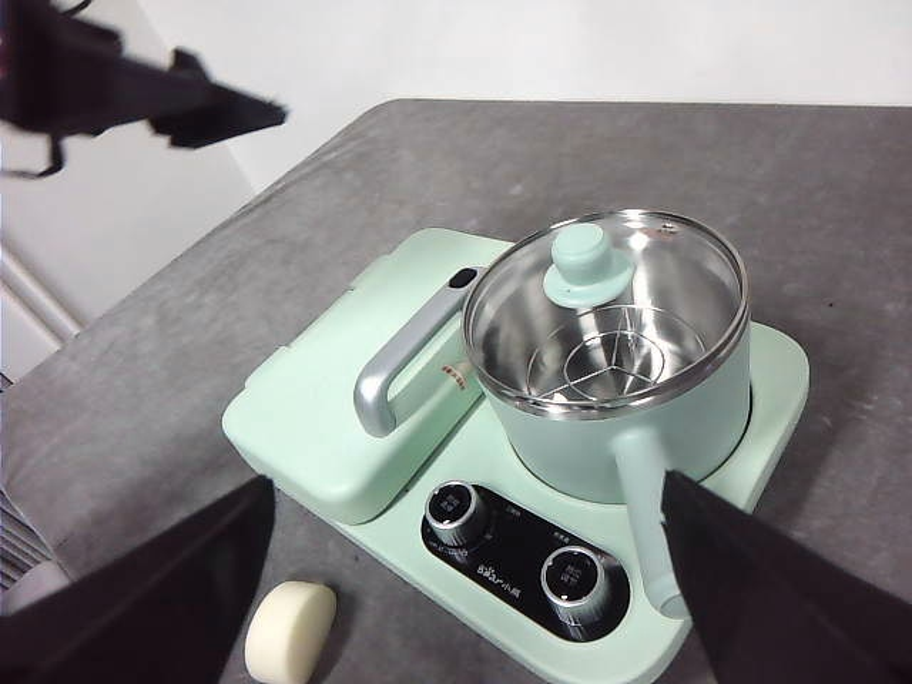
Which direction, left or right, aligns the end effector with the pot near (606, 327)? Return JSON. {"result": "right"}
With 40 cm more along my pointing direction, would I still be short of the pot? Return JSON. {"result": false}
